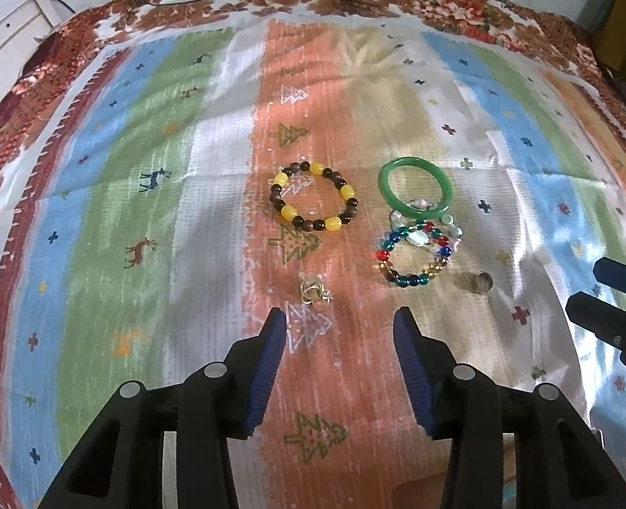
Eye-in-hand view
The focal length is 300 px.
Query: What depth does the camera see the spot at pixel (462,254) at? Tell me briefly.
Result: Roughly 24.4 centimeters.
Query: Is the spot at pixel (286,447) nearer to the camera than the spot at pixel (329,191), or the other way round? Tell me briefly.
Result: Going with the spot at pixel (286,447).
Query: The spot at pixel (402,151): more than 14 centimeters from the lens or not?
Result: Yes
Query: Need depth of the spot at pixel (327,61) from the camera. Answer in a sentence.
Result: It's 37.7 centimeters away.
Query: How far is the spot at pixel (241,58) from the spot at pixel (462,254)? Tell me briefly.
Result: Approximately 41.0 centimeters.
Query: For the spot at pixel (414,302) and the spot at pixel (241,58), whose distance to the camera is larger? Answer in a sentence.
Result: The spot at pixel (241,58) is the more distant one.
